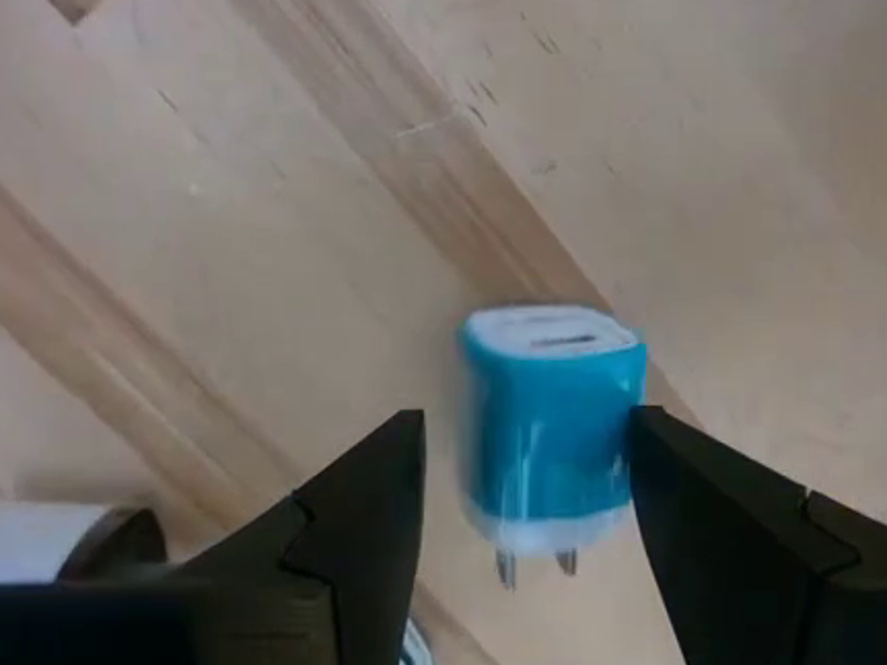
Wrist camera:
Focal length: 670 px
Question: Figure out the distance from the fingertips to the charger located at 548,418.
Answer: Roughly 0.005 m.

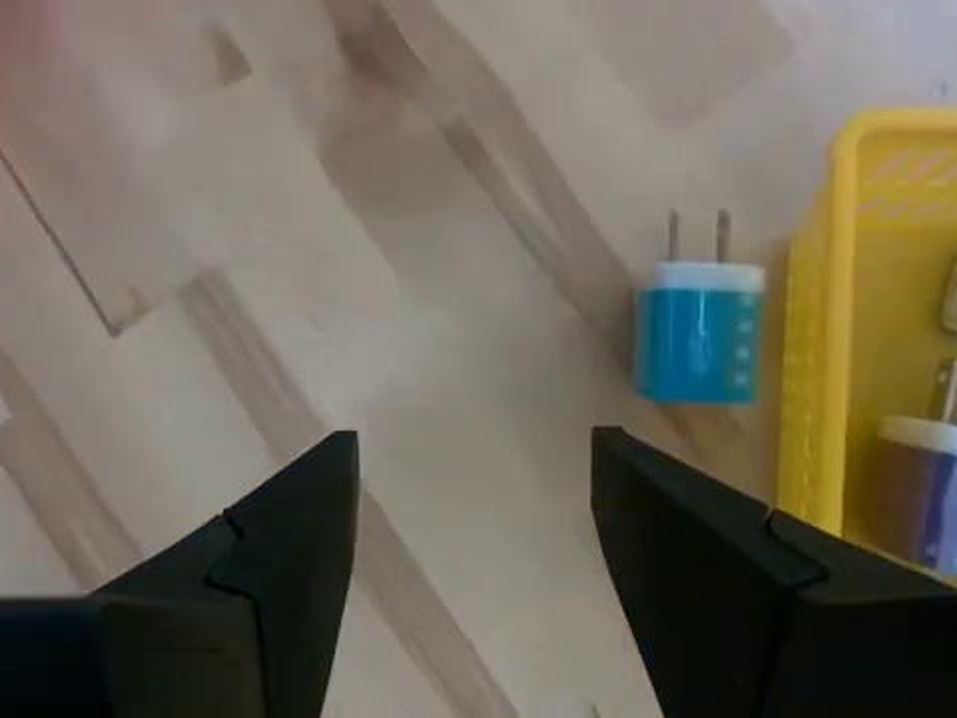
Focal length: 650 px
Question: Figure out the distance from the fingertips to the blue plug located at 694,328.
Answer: Roughly 0.081 m.

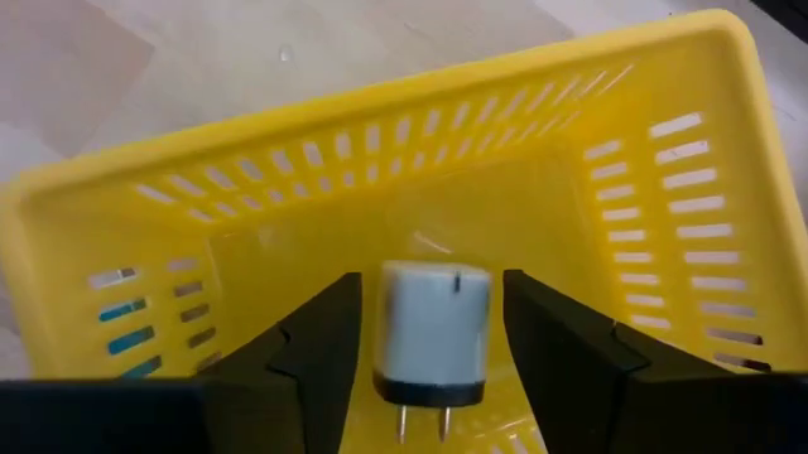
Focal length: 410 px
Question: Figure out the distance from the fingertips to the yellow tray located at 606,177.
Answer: Roughly 0.069 m.

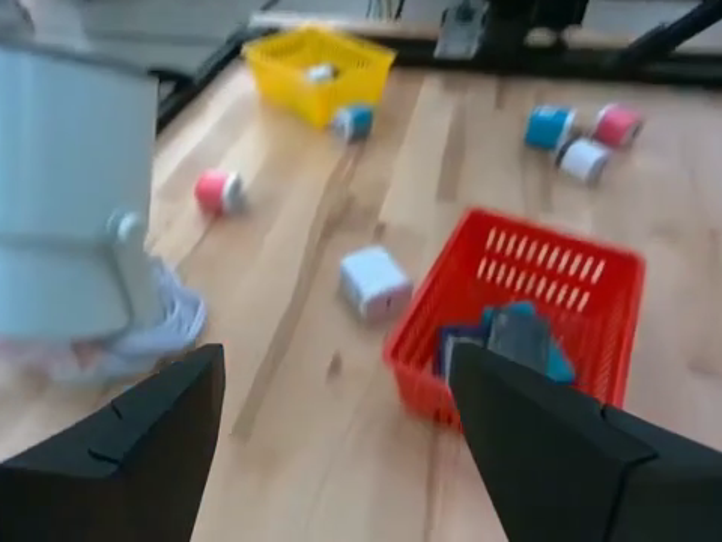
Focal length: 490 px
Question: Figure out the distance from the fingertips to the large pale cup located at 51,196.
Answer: Roughly 0.200 m.

